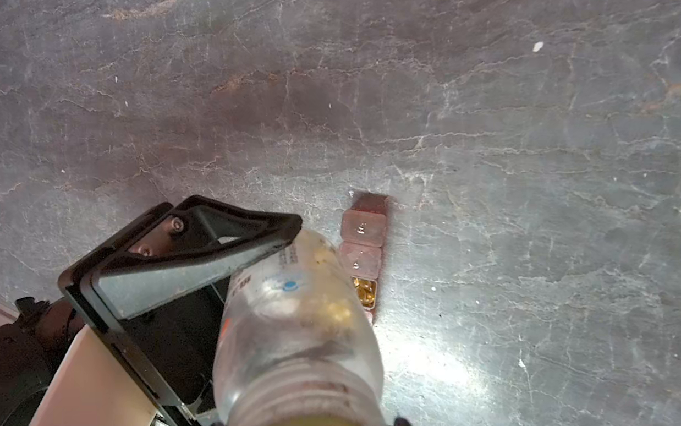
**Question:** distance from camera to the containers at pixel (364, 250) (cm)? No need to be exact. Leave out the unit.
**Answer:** 34

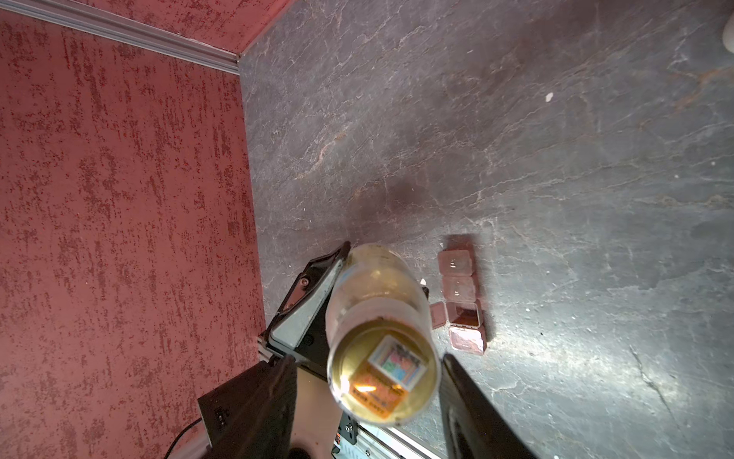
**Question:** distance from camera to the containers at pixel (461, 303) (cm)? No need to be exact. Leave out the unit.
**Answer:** 31

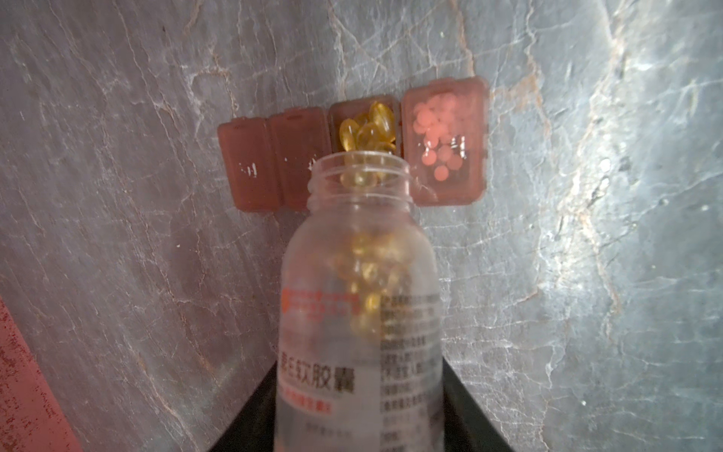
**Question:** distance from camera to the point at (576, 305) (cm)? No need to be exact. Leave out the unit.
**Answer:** 11

